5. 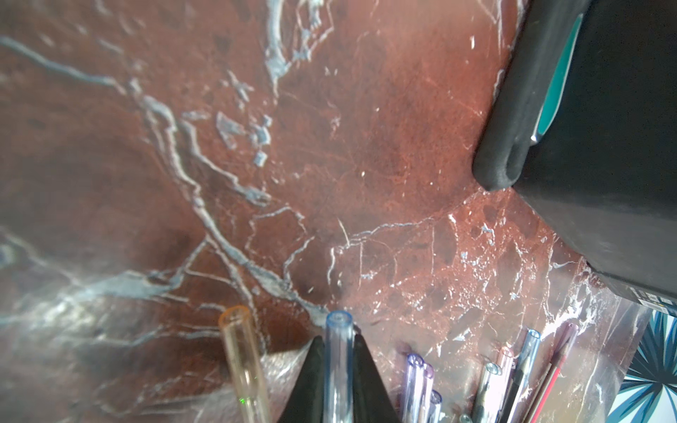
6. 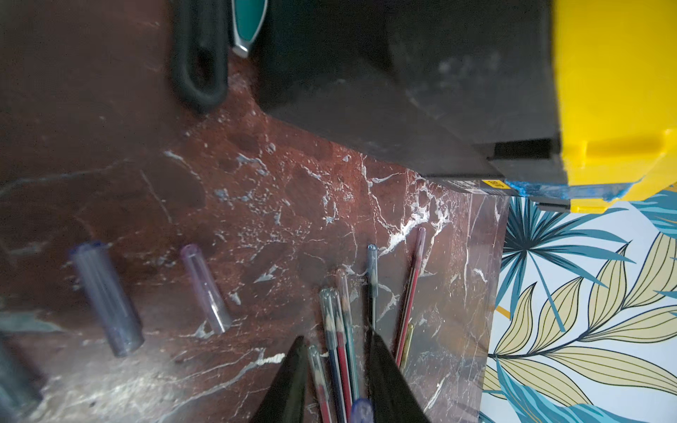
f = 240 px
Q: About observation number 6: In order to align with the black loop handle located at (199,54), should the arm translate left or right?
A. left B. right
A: A
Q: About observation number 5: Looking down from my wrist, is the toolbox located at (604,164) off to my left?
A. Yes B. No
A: B
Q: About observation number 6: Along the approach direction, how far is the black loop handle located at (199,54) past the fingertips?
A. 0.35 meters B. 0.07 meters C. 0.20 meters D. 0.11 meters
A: B
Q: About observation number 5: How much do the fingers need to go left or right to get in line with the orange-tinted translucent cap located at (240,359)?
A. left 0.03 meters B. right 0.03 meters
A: A
